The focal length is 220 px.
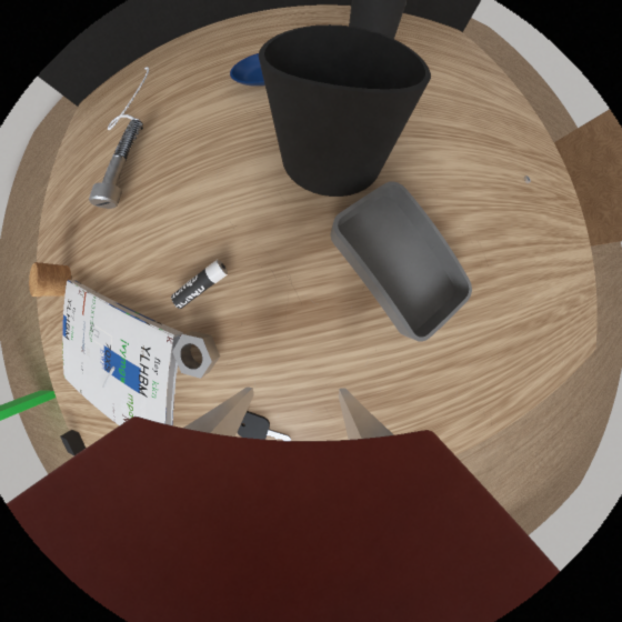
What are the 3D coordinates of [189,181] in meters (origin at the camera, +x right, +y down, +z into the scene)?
(-0.113, -0.120, 0.163)

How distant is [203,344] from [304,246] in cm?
10.6

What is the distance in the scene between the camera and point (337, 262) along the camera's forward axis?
0.544 ft

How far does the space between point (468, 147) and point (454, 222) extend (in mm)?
111

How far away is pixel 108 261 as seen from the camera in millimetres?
167

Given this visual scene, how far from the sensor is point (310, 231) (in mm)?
165

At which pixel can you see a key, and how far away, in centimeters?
[258, 428], 17.0 centimeters

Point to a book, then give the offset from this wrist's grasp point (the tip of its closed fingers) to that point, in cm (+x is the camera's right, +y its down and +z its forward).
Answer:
(122, 348), offset (-16.6, -1.9, 1.4)

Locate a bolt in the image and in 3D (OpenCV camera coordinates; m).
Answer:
[114,169], at (-0.208, -0.150, 0.138)

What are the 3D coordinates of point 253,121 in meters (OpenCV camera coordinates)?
(-0.056, -0.185, 0.159)

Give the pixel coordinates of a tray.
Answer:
(402, 260)

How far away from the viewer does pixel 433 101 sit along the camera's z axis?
0.154 m

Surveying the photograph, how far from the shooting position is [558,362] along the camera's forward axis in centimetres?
16.9

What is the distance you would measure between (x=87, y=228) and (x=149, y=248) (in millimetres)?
134

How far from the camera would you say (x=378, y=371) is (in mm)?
170

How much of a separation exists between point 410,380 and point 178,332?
199 mm

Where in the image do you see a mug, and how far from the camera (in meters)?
[339,118], 0.075 meters

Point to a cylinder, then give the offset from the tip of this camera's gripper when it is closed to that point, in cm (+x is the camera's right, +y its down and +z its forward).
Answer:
(61,280), offset (-29.8, -9.2, 0.9)

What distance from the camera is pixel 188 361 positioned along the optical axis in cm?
16.1

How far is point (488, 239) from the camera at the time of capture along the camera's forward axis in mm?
163
